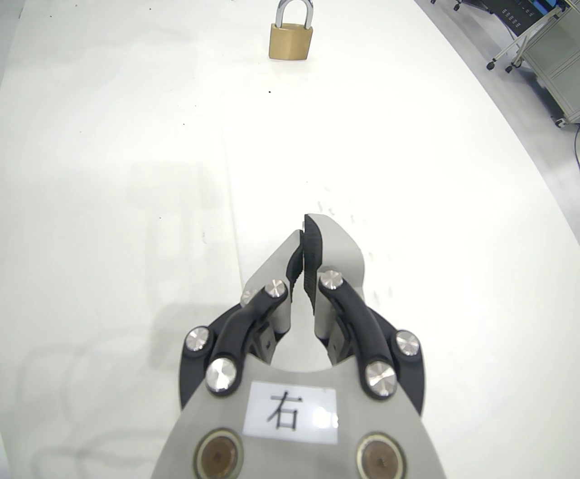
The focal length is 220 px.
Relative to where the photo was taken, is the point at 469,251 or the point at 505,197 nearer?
the point at 469,251

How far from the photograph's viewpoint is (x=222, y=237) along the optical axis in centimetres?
16.5

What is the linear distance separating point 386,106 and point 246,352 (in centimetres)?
28.5

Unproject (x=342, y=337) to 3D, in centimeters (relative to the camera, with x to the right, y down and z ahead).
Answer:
(1.7, 3.8, 7.5)

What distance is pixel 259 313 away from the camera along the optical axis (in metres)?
0.074

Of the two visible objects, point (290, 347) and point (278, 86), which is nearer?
point (290, 347)

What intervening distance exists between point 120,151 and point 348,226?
202 mm

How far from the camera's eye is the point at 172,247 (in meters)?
0.157

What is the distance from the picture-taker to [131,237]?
15.4 centimetres

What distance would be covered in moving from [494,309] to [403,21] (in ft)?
1.411

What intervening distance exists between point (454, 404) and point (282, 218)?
0.643 feet

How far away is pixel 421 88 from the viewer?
27.8 centimetres

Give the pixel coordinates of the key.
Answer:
[307, 224]

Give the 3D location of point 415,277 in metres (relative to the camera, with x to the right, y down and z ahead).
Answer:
(0.104, 0.042, 0.183)

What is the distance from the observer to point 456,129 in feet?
0.867

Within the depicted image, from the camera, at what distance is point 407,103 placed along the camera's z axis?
260 mm

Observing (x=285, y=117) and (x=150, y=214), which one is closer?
(x=150, y=214)

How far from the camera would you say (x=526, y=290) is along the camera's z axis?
0.668 ft

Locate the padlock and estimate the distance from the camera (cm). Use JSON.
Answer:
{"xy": [291, 40], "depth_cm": 22.8}
